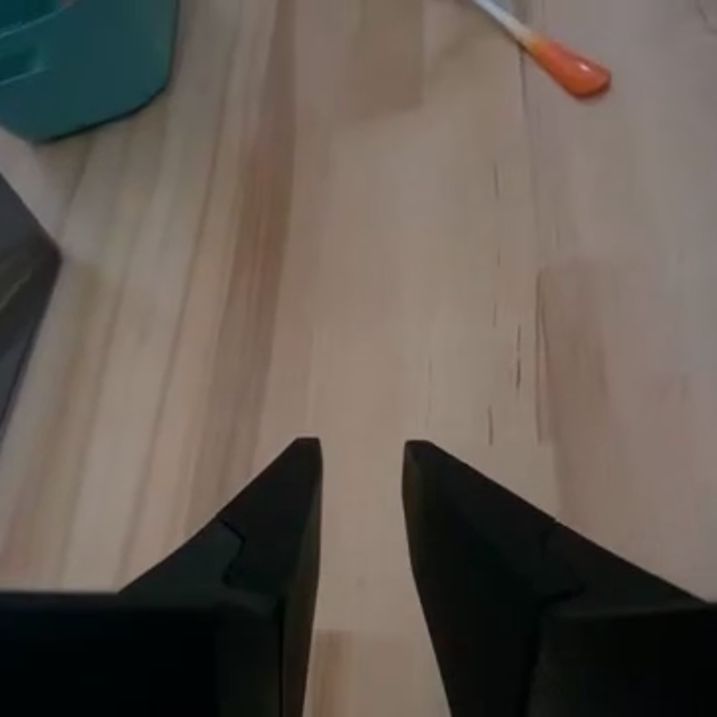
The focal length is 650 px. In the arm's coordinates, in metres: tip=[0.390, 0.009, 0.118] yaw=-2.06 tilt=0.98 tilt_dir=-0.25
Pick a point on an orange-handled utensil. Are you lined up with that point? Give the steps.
Orange-handled utensil: at (580, 76)
Where the gripper would land if lowered straight down: (475, 626)
Error right in the picture ≈ 0.083 m
Error up in the picture ≈ 0.223 m
Picture right, in the arm's axes = (cos(yaw), sin(yaw)) = (cos(-2.06), sin(-2.06)) = (-0.470, -0.883)
Picture up, in the arm's axes = (-sin(yaw), cos(yaw)) = (0.883, -0.470)
Move = error right * picture right + error up * picture up = 0.083 * (-0.470, -0.883) + 0.223 * (0.883, -0.470) = (0.158, -0.178) m
Target = tip + move = (0.390, 0.009) + (0.158, -0.178) = (0.548, -0.169) m
Length of the move = sqrt(0.158^2 + (-0.178)^2) = 0.238 m
Lined up (within 0.02 m)? 0.238 >= 0.02, so no
